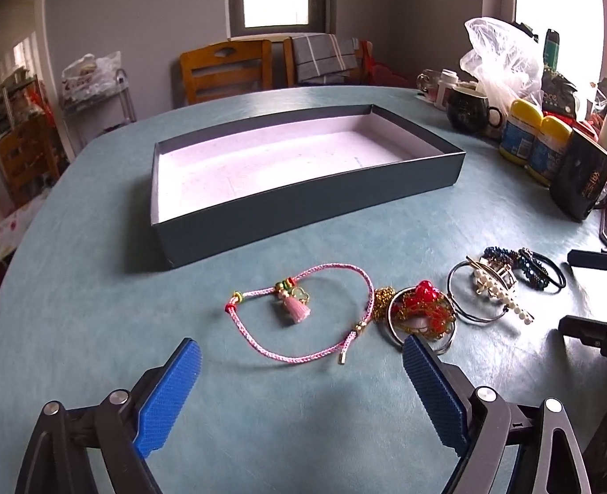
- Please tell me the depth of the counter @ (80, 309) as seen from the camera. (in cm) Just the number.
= 15.2
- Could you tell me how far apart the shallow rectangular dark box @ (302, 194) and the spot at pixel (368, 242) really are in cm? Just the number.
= 6.0
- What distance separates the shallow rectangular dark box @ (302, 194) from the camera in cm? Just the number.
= 18.7
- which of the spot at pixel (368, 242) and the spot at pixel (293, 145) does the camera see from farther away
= spot at pixel (293, 145)
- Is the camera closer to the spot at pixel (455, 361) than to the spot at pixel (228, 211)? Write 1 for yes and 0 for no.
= 1
